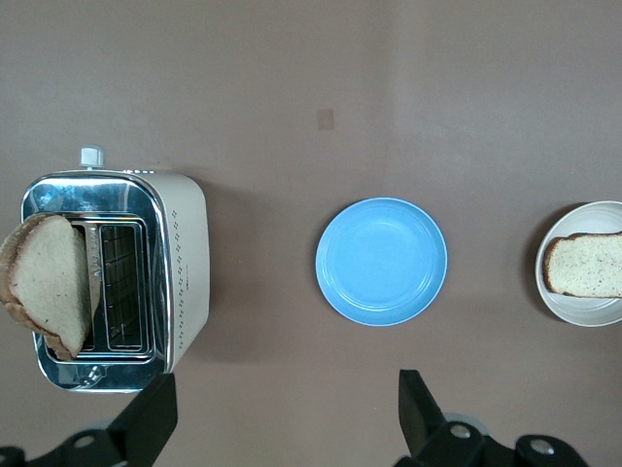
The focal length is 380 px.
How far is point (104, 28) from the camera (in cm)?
52.5
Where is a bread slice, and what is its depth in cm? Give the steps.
Location: (44, 276)
Edges: (38, 214), (48, 344)
Size in the image = √((48 − 38)² + (344 − 214)²) = 130 px
True size ≈ 13.3 cm
Depth = focal length × true size ÷ size in the image = 380 × 13.3 ÷ 130 = 38.9 cm
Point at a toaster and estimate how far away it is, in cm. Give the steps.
Location: (141, 219)
Edges: (110, 171), (131, 391)
Size in the image = √((131 − 110)² + (391 − 171)²) = 221 px
True size ≈ 24.6 cm
Depth = focal length × true size ÷ size in the image = 380 × 24.6 ÷ 221 = 42.3 cm
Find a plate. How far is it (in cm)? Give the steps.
Location: (381, 258)
Edges: (316, 261), (446, 261)
Size in the image = 446 − 316 = 130 px
True size ≈ 19.8 cm
Depth = focal length × true size ÷ size in the image = 380 × 19.8 ÷ 130 = 57.9 cm
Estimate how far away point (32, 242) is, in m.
0.342
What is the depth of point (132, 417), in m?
0.116
